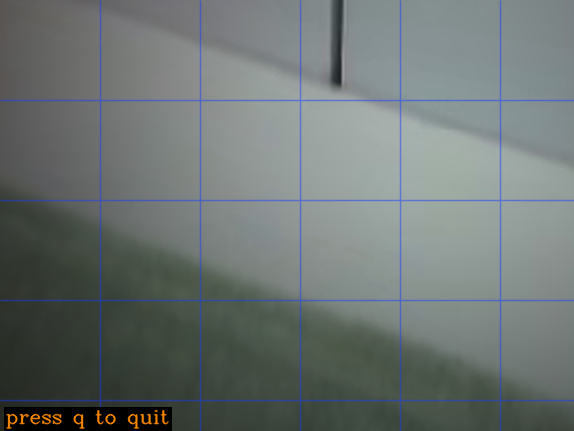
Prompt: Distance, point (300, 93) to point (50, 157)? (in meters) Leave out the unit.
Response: 0.072

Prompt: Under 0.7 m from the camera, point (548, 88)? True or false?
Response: true

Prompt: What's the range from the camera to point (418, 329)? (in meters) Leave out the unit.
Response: 0.329

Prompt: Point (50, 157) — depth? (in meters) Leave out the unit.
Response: 0.373

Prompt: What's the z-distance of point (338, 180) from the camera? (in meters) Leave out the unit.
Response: 0.366

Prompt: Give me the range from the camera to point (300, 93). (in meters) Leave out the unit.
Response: 0.393

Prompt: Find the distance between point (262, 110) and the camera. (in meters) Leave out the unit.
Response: 0.387

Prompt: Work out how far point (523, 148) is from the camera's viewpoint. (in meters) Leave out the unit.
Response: 0.376

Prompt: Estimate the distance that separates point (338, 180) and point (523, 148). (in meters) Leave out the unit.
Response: 0.054

